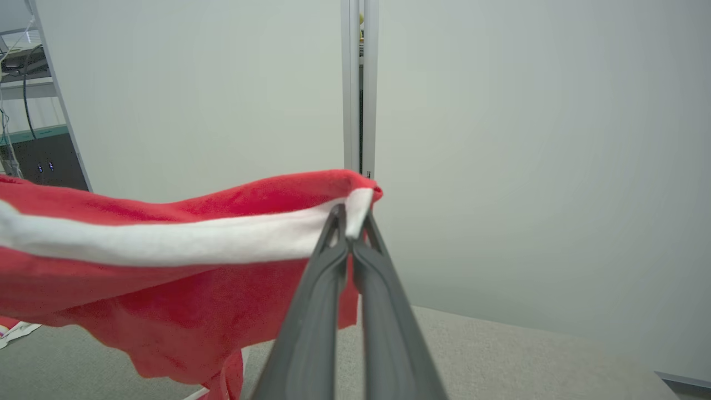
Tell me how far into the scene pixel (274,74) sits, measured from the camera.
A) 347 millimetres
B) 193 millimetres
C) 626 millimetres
C

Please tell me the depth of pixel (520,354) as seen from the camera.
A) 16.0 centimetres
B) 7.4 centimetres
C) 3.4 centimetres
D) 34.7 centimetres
D

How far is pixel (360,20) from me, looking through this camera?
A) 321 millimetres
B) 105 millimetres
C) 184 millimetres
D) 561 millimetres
D

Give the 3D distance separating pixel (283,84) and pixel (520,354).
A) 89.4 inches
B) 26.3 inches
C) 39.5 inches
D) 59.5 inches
B

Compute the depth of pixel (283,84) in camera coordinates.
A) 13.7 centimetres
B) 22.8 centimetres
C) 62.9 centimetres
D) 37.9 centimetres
C

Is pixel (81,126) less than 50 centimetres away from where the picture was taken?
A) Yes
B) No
B

